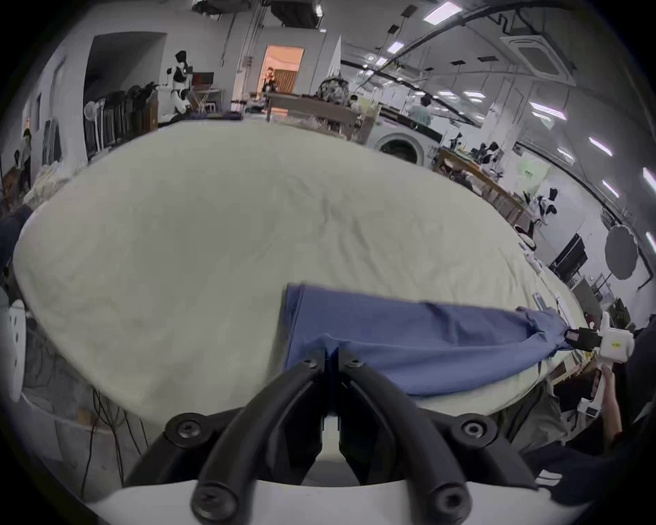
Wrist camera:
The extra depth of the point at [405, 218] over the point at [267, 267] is 7.6 inches.
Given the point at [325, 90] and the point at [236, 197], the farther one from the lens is the point at [325, 90].
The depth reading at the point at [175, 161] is 13.2 inches.
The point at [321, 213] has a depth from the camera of 12.8 inches.
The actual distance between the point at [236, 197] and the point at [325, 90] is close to 64.4 inches.
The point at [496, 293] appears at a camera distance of 13.2 inches.
